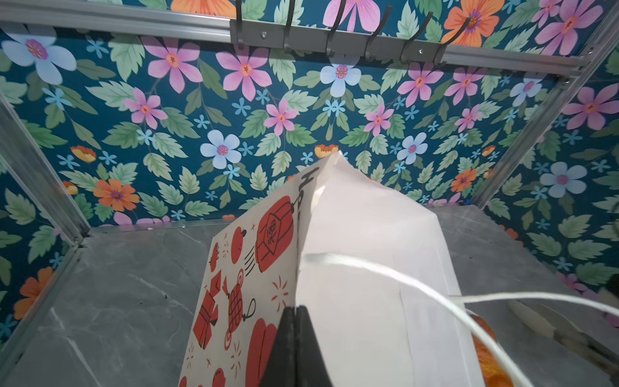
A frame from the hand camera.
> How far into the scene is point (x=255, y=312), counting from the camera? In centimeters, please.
Looks like 11.8 centimeters.
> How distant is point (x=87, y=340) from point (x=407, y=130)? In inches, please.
About 29.9 inches apart.
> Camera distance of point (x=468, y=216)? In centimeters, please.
Maybe 68.6 centimeters.
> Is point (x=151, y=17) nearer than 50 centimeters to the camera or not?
yep
